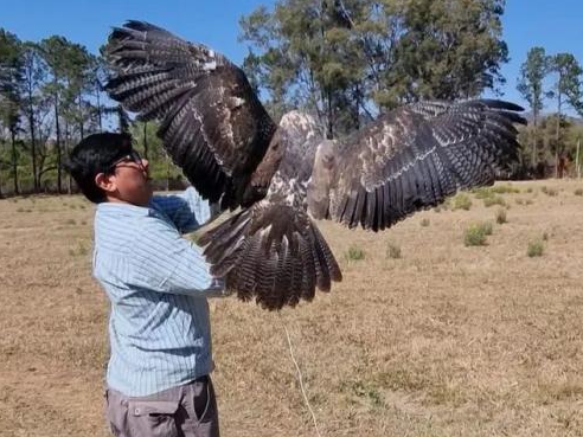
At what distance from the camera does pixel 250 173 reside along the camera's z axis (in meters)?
3.67

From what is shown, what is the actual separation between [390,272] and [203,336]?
324 inches

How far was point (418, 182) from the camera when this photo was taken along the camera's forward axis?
3456mm

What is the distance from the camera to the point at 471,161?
3419mm

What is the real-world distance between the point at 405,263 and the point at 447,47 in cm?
2777

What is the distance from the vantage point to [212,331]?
24.8ft

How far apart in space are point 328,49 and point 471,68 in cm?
751

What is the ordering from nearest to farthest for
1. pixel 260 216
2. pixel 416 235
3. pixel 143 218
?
pixel 143 218, pixel 260 216, pixel 416 235

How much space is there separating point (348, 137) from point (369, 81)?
3279 centimetres

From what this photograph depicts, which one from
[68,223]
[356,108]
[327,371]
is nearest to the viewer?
[327,371]

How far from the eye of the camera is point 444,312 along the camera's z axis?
7942 millimetres

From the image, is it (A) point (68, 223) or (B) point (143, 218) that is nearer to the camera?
(B) point (143, 218)

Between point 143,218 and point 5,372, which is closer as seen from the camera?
point 143,218

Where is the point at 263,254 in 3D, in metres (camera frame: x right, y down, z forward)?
(-0.11, 0.14, 2.88)

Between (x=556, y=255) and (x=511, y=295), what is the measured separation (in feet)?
11.7

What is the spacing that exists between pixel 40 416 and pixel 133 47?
2962 mm

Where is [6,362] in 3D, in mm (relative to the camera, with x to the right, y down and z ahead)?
(-2585, 1316, 6819)

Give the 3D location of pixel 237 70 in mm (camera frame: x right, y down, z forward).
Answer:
(-283, -783, 3892)

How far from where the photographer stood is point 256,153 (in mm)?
3677

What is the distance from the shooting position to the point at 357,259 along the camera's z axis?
12022 mm

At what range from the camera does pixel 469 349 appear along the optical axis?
6.40 m

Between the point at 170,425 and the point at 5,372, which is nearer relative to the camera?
the point at 170,425

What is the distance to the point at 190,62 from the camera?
3908 millimetres
